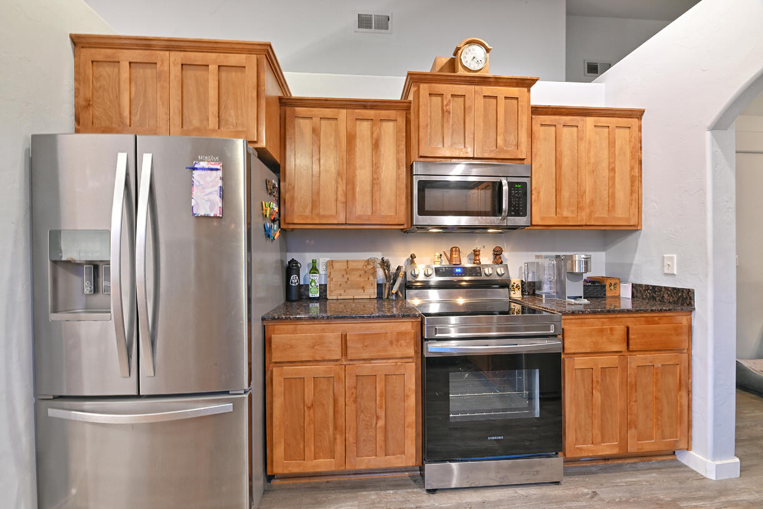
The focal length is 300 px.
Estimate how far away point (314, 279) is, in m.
2.086
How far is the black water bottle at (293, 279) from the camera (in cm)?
206.2
